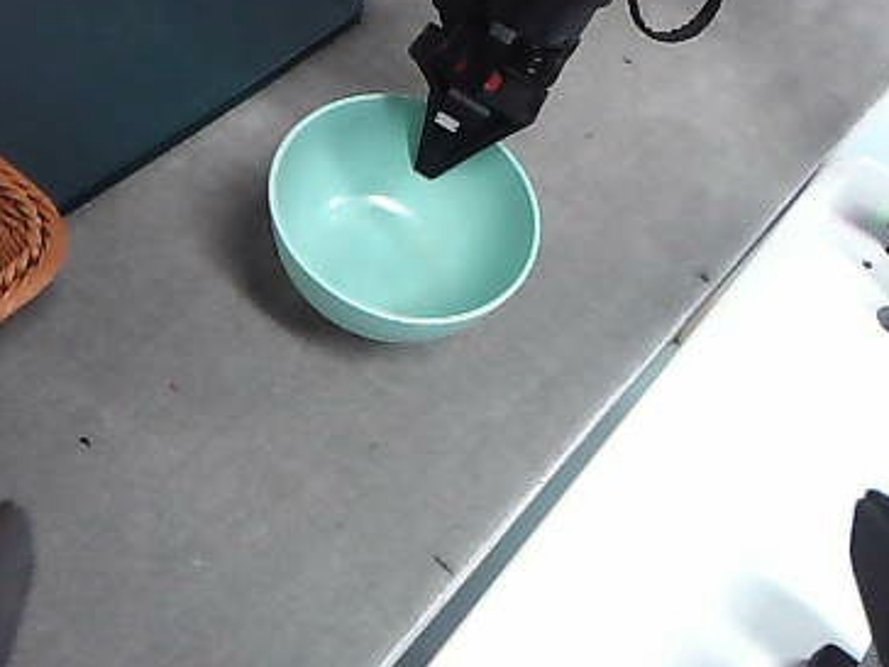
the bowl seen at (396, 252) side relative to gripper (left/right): left
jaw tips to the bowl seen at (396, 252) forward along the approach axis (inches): 16.1
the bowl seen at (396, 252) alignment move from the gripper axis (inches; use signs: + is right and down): -1.0, 4.6
